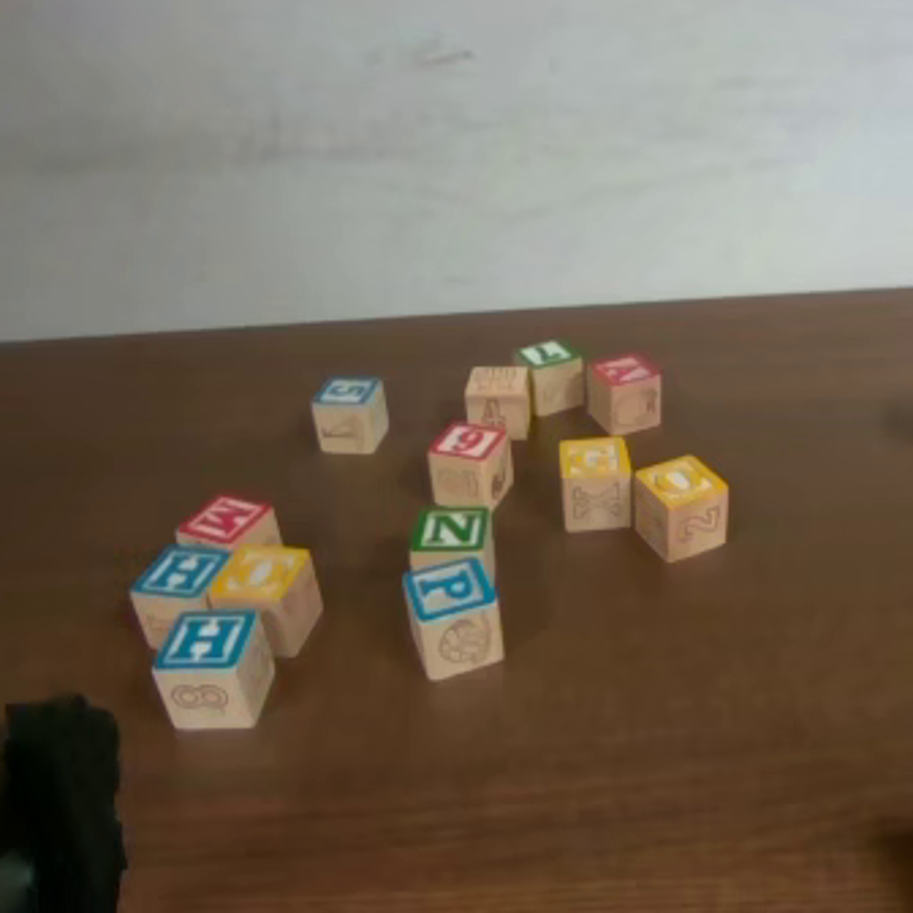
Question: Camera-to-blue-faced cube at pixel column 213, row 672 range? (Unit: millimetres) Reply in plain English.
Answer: It's about 299 mm away.

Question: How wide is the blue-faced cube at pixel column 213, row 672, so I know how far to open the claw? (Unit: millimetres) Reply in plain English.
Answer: About 41 mm across.

